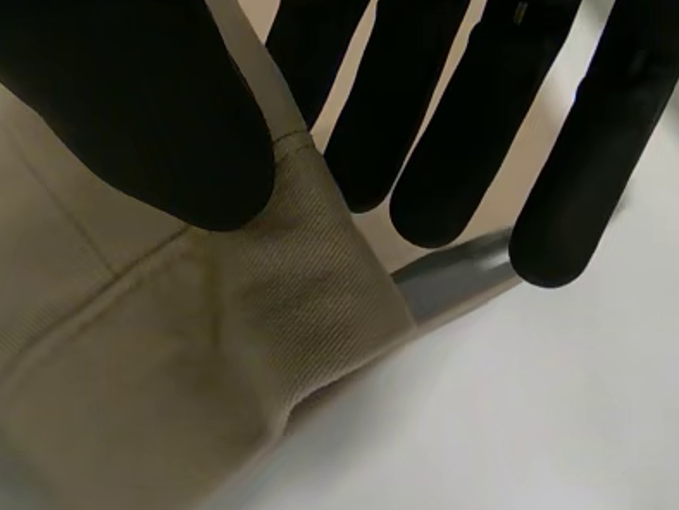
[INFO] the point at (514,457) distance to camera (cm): 24.3
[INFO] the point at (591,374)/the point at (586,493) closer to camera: point at (586,493)
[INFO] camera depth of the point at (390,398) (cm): 22.5
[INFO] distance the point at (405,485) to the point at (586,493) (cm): 8.8
